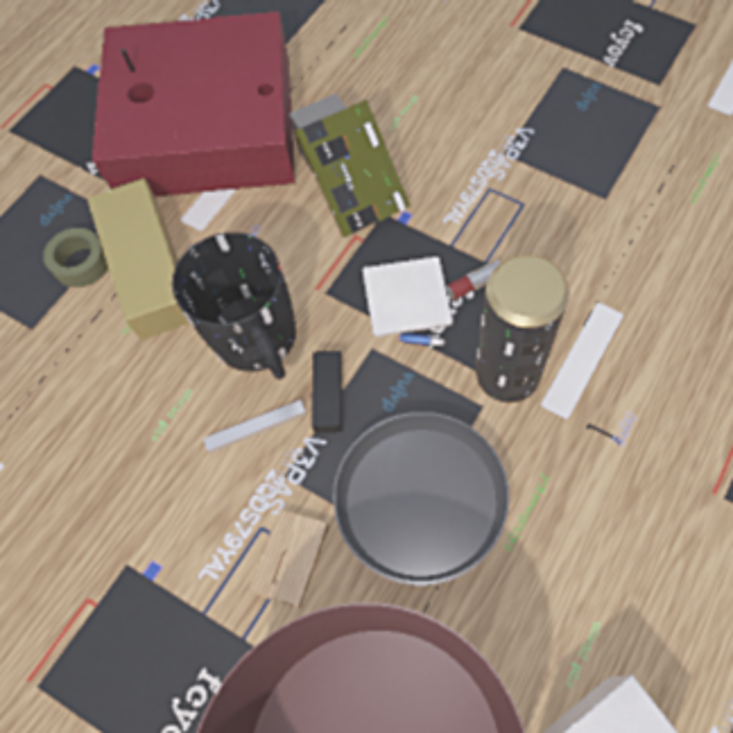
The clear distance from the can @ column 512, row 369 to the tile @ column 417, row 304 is 3.8 cm.
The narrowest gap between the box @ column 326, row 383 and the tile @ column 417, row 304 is 3.2 cm.
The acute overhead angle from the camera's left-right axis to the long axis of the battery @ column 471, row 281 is 29°.
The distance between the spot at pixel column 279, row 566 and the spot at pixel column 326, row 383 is 14.3 cm.
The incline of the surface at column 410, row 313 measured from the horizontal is 0°.
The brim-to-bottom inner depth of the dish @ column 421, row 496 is 1.6 cm.
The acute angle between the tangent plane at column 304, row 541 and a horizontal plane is 1°.
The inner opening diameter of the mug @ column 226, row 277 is 7.6 cm.
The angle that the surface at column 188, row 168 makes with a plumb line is 0°.
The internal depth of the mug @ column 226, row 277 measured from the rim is 8.2 cm.
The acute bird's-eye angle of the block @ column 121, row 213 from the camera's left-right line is 69°.
